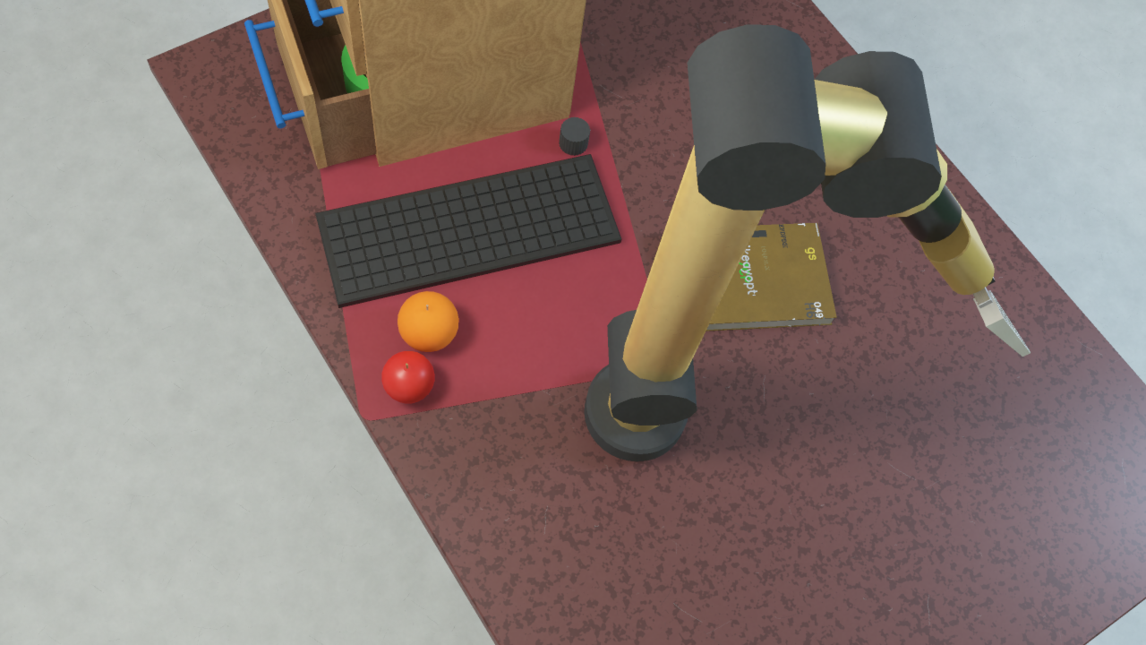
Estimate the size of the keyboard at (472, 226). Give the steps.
Physical span ~ 35.5 cm
Edge pixels: (327, 260), (605, 196)
Apparent span = sqrt((605 - 327)**2 + (260 - 196)**2) = 285 px
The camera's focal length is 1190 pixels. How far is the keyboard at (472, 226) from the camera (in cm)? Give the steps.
Depth = focal length * physical span / apparent span = 1190 * 35.5 / 285 = 148.2 cm
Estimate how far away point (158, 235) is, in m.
2.389
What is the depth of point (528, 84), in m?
1.469
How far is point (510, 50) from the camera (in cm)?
139.4
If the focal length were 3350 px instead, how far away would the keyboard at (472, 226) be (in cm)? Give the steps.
Depth = focal length * physical span / apparent span = 3350 * 35.5 / 285 = 417.3 cm
